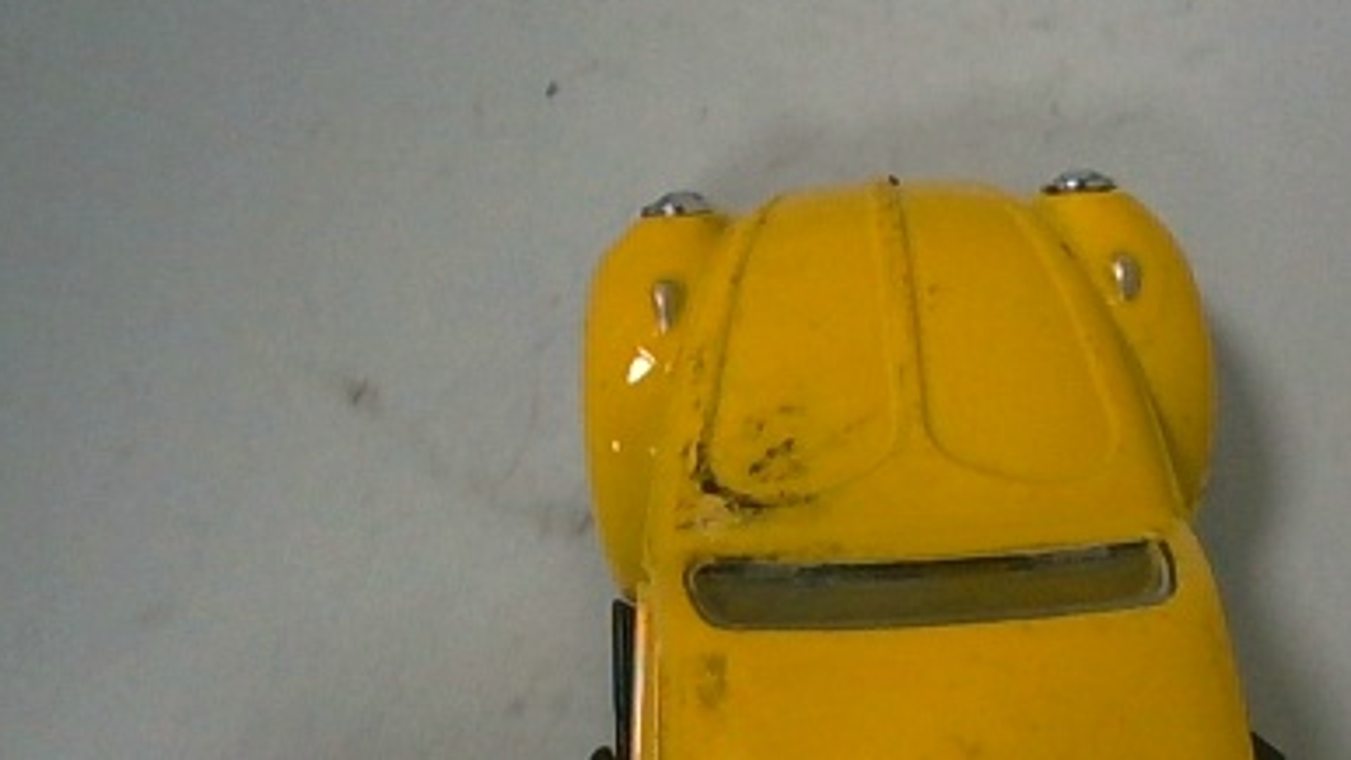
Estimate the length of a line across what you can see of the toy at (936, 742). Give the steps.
Actual span ≈ 3.8 cm
Edge pixels: (627, 758), (1245, 727)
Span in the image = √((1245 - 627)² + (758 - 727)²) = 619 px
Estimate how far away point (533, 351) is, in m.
0.126
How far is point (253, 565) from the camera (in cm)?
12.2
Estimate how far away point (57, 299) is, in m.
0.128
